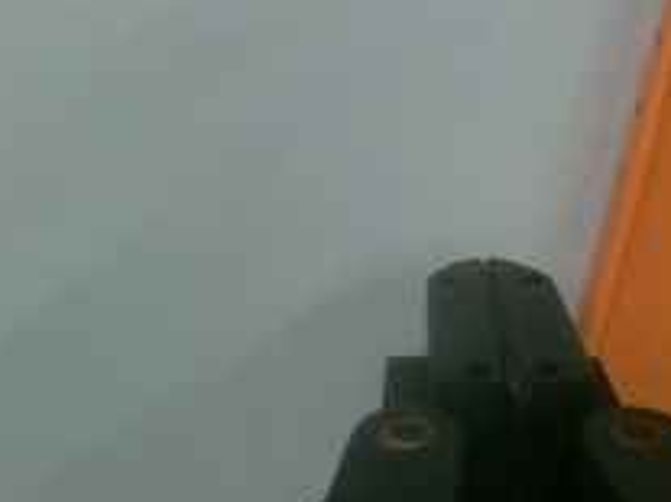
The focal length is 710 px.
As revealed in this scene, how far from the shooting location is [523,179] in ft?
0.408

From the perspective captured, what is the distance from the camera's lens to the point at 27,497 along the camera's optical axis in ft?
0.350

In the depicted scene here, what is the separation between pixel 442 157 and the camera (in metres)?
0.127

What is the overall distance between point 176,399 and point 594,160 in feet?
0.273

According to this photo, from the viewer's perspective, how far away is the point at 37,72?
0.138m

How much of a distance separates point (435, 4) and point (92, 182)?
0.242 feet

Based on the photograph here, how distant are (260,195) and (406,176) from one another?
0.026 m

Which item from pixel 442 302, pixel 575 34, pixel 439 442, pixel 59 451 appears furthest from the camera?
pixel 575 34

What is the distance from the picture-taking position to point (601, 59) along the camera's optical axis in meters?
0.134

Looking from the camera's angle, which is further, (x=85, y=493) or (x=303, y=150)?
(x=303, y=150)

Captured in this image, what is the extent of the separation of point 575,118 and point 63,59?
0.317 ft

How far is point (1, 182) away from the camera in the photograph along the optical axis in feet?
0.423

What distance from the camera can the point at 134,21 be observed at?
5.61 inches

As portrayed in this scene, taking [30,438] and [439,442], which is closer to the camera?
[439,442]

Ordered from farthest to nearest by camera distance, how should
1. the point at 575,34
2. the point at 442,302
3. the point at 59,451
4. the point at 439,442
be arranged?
the point at 575,34 → the point at 59,451 → the point at 442,302 → the point at 439,442

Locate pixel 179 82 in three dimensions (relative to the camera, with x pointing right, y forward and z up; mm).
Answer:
(-28, 136, 31)

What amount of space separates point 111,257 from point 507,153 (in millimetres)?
71

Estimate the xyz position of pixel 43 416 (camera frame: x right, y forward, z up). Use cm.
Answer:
(-4.4, 11.2, -2.5)

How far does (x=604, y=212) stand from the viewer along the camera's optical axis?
12.1 centimetres

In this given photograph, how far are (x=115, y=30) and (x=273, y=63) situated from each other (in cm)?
3.1

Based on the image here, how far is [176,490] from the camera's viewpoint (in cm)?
10.6

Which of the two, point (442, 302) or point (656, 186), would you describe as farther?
point (656, 186)

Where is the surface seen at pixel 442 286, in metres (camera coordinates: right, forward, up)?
(0.014, 0.090, -0.005)
